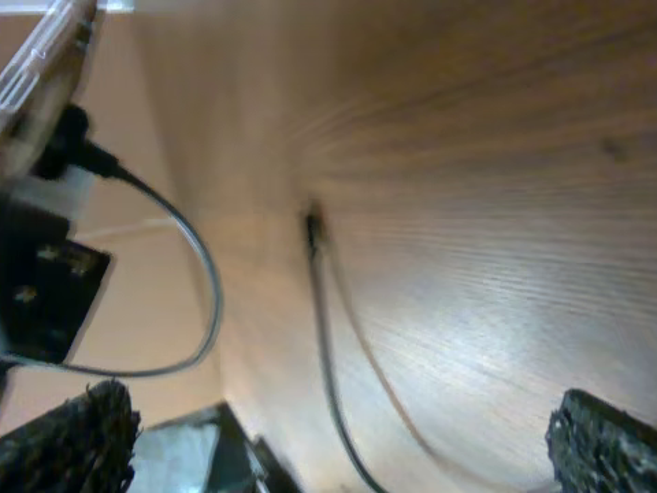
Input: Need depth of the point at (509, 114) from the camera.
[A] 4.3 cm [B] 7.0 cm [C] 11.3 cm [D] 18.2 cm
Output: [C] 11.3 cm
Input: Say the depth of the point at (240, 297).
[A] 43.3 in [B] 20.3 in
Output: [B] 20.3 in
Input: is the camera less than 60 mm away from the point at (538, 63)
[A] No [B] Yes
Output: [A] No
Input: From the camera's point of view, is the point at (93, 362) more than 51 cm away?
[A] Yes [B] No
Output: [A] Yes
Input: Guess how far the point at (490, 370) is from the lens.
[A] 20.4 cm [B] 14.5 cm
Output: [B] 14.5 cm
